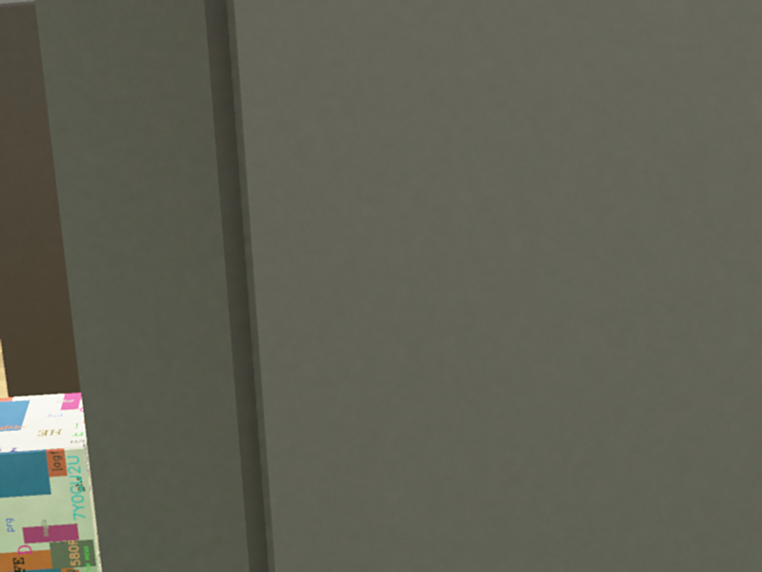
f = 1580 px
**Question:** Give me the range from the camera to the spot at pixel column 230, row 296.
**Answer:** 0.261 m

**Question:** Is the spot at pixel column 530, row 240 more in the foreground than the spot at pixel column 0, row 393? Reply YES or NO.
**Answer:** YES

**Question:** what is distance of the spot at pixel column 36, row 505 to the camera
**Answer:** 0.759 m

